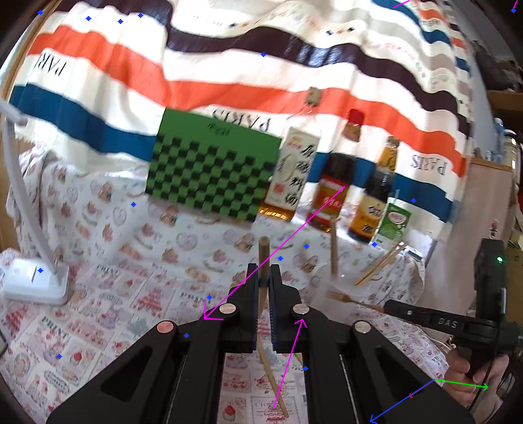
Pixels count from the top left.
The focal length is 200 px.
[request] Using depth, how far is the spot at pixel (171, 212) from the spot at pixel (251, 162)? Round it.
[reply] 6 inches
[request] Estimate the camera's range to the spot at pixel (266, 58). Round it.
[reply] 11 inches
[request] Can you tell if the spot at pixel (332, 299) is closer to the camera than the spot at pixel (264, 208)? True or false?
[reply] true
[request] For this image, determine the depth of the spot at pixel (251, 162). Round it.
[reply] 10 inches
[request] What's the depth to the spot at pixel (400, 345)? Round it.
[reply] 11 inches
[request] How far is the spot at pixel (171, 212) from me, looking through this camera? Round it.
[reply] 12 inches
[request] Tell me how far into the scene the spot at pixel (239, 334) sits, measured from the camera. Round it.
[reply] 3 inches
